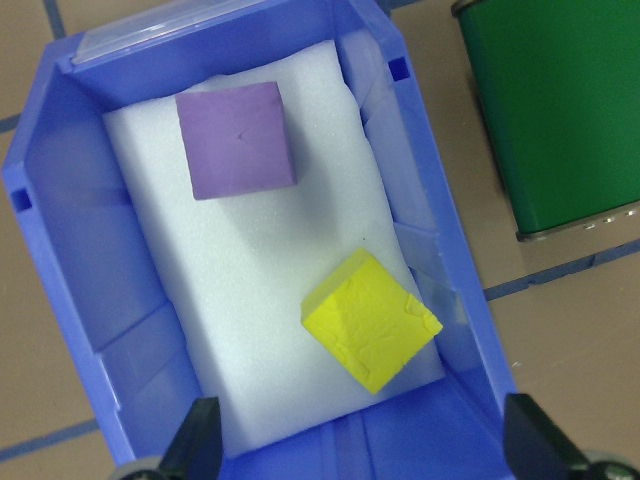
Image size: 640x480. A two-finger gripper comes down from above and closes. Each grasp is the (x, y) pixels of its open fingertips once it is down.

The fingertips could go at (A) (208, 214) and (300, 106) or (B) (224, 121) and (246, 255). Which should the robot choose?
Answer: A

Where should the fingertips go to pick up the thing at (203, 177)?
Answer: [[180, 158], [307, 137]]

